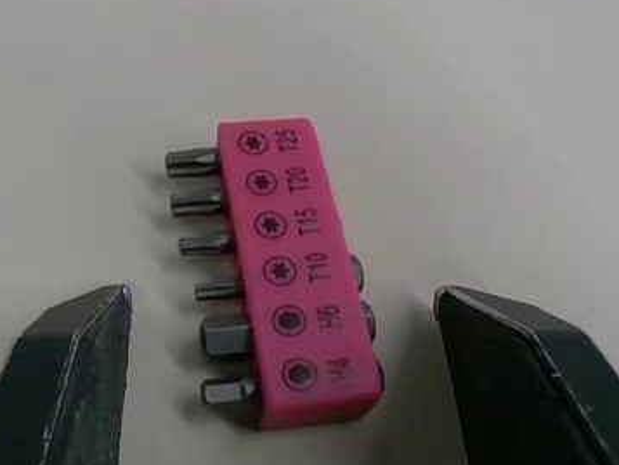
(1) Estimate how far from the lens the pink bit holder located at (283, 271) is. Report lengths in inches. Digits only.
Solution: 3.7
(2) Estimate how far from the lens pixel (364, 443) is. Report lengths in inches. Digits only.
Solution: 3.6
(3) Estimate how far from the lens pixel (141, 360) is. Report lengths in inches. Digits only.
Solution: 3.7
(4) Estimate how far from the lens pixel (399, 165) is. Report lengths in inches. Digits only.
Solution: 4.6
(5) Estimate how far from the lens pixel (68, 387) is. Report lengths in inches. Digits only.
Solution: 2.6
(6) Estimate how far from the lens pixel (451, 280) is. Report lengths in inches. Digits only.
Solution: 4.2
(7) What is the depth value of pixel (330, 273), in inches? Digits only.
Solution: 3.7
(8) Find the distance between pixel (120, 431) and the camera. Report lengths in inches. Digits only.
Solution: 3.5
